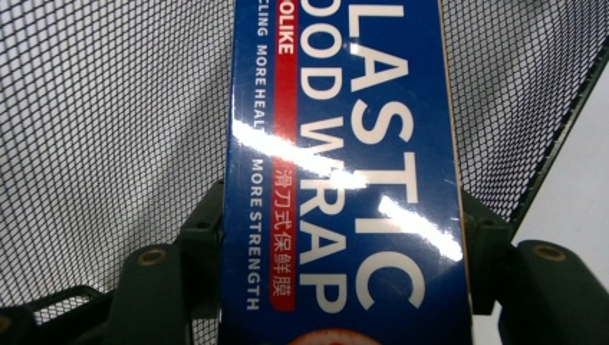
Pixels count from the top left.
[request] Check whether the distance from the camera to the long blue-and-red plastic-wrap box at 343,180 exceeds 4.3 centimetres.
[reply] Yes
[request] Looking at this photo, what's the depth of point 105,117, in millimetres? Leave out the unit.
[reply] 205
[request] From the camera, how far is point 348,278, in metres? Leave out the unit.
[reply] 0.066
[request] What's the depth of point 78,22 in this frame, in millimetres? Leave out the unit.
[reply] 208
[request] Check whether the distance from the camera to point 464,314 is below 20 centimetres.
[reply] Yes
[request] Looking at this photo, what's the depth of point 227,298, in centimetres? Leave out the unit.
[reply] 6.5
